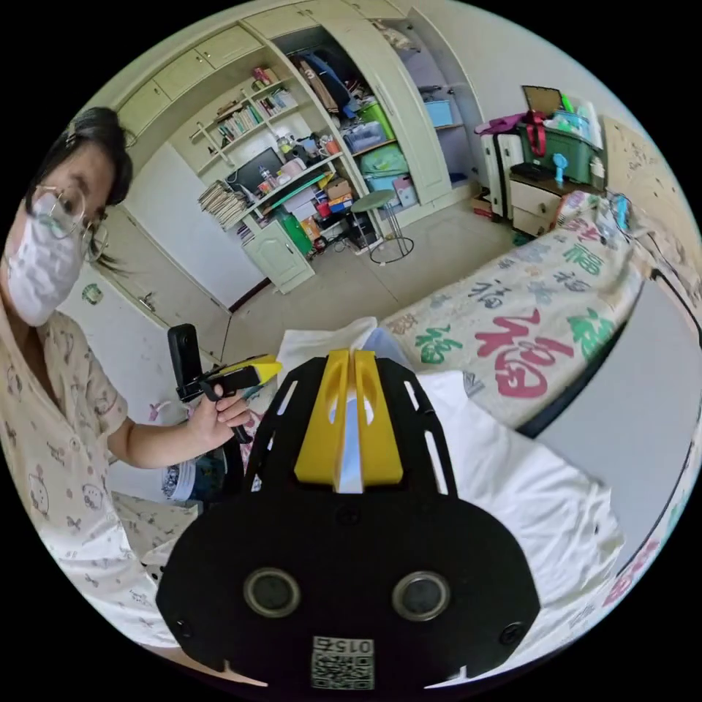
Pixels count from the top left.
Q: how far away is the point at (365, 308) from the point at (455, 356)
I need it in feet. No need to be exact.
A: 3
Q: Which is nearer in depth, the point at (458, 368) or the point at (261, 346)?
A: point at (458, 368)
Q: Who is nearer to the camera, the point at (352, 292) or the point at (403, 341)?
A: point at (403, 341)
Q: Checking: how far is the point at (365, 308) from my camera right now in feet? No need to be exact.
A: 4
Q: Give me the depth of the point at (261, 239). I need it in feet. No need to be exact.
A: 5
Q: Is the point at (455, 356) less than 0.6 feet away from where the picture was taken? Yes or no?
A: No
